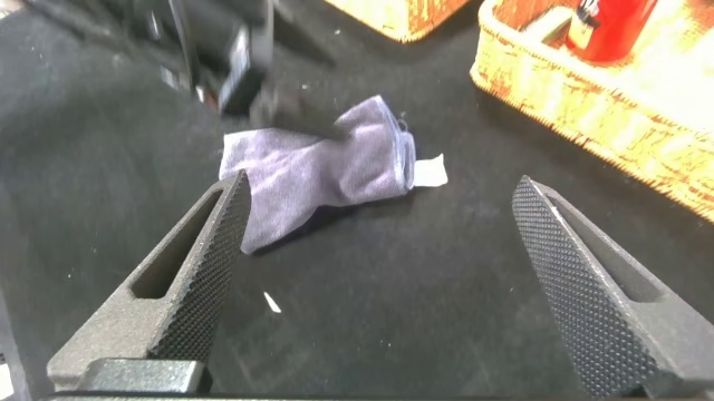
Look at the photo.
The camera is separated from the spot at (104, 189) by 36.5 centimetres.
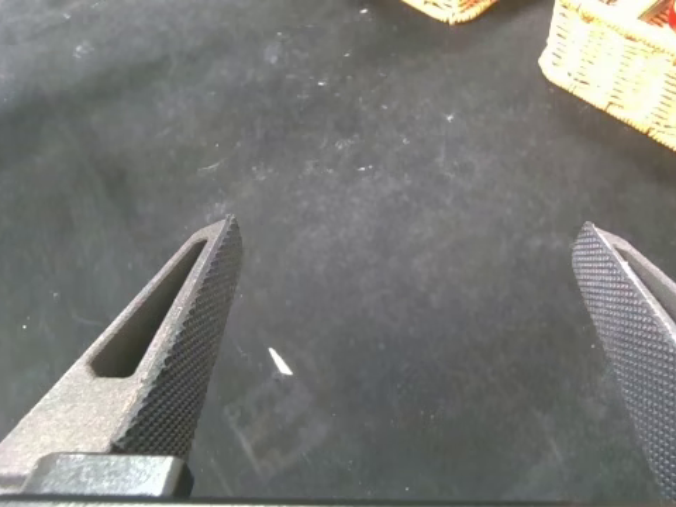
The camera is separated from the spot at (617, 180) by 27.5 centimetres.
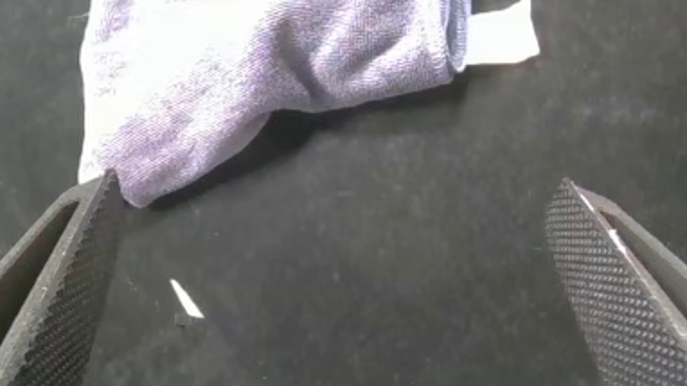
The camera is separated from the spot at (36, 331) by 8.0 centimetres.
